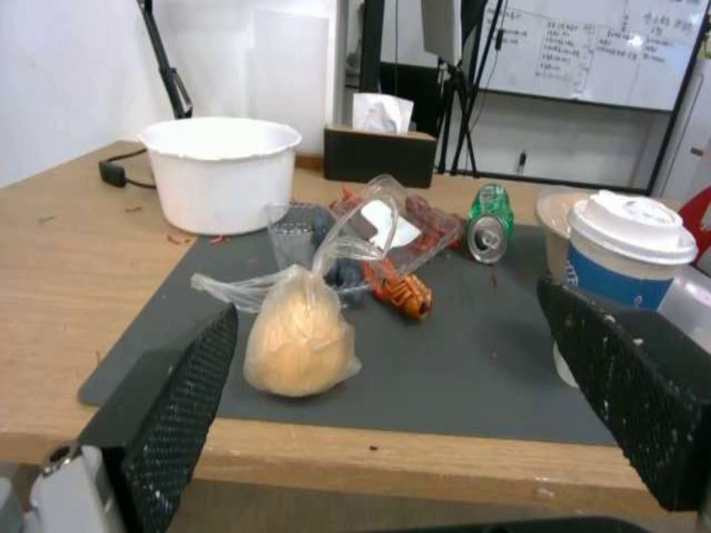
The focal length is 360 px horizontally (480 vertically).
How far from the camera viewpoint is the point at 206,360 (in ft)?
0.326

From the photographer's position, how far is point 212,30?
2.491 ft

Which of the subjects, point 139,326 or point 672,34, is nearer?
point 139,326

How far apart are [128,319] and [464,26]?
4.125 feet

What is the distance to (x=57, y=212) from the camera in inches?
20.75

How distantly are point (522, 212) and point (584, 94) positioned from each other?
7.485 feet

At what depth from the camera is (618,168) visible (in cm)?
284.2

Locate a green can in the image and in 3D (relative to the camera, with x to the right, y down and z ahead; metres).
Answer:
[488, 223], at (0.187, -0.050, 0.498)

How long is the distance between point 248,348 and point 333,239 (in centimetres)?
10.7

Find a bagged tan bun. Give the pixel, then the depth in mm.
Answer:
(298, 343), 271 mm

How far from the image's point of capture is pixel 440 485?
0.843 ft

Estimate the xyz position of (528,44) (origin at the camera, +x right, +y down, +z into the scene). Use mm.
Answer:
(1136, -1100, 2310)

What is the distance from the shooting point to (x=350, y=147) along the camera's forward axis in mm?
724

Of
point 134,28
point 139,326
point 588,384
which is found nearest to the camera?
point 588,384

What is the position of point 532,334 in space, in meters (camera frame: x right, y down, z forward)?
(0.195, 0.051, 0.391)

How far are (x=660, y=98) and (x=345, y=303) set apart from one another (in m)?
3.081

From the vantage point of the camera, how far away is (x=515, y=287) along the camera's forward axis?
467mm

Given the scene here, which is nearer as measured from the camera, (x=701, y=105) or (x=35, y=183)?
(x=35, y=183)

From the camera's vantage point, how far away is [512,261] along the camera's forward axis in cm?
52.5
